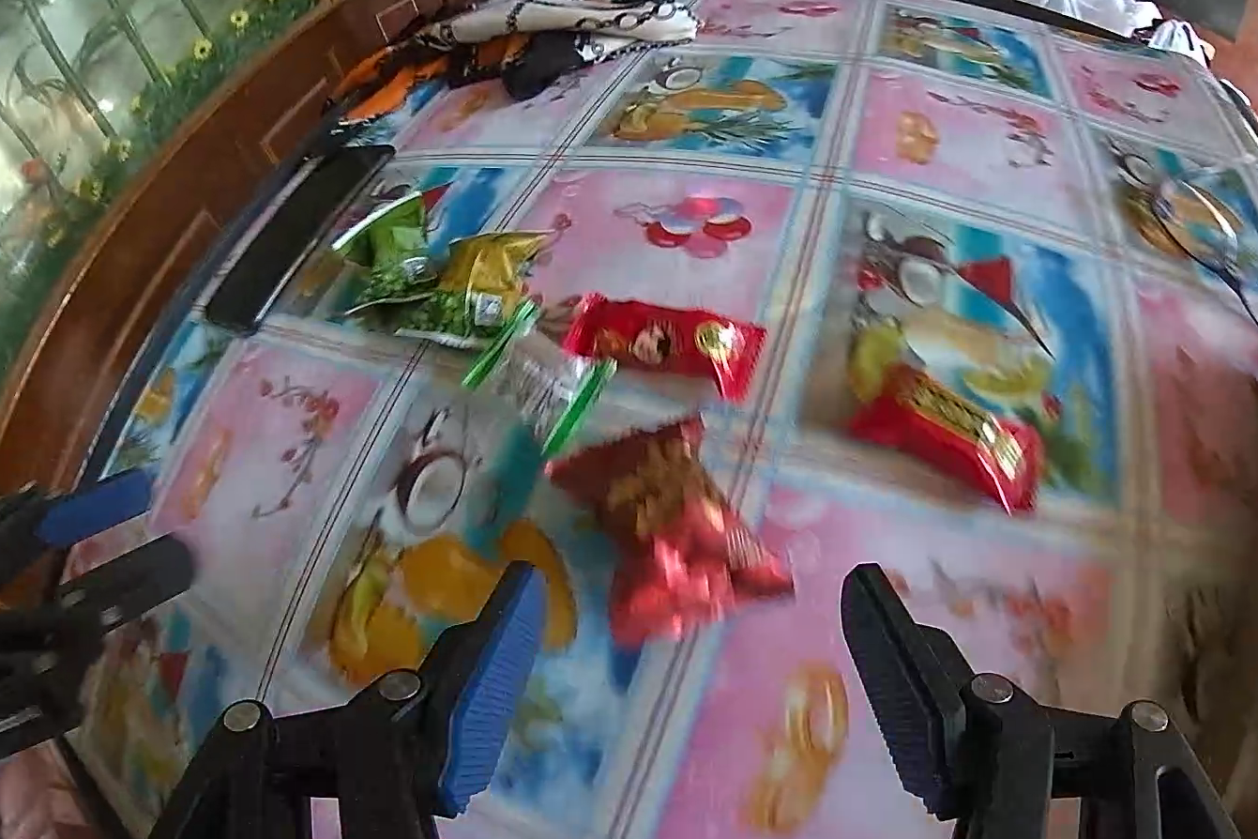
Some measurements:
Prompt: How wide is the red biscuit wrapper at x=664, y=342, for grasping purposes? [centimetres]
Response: ~2.4 centimetres

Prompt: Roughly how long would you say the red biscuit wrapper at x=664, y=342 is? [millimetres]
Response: ~72 millimetres

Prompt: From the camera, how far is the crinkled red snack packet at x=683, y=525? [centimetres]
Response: ~15.3 centimetres

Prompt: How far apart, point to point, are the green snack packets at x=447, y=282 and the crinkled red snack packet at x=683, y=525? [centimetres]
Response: ~14.5 centimetres

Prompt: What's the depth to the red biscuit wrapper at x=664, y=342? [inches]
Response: ~7.8 inches

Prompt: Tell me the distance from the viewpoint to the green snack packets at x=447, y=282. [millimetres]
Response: ~218 millimetres

